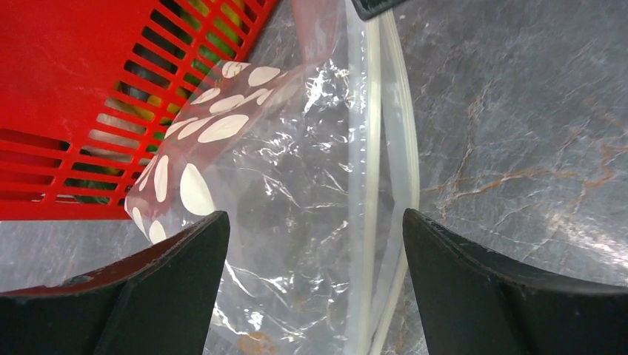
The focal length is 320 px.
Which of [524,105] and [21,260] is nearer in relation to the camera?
[524,105]

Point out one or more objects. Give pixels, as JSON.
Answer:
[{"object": "zipper", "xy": [369, 148]}]

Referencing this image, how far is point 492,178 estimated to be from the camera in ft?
0.661

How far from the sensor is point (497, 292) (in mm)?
72

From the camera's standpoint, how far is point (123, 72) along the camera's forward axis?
250mm

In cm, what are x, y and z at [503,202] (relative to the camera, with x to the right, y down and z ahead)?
(11.3, 1.4, 19.5)

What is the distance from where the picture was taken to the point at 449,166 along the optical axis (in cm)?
21.6

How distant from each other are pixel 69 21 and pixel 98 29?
0.017 metres

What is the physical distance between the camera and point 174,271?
0.094 m

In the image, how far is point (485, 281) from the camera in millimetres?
77

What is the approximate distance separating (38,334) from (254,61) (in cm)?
32.7

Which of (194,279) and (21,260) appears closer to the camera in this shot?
(194,279)

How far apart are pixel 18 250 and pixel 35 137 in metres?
0.450

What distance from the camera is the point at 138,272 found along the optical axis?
0.266 ft

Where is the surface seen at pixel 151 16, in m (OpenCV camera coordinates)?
(-0.134, -0.129, 0.253)

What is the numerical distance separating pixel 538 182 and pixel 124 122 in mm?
315

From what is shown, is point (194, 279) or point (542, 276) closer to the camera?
point (542, 276)

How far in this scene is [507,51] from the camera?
215 millimetres
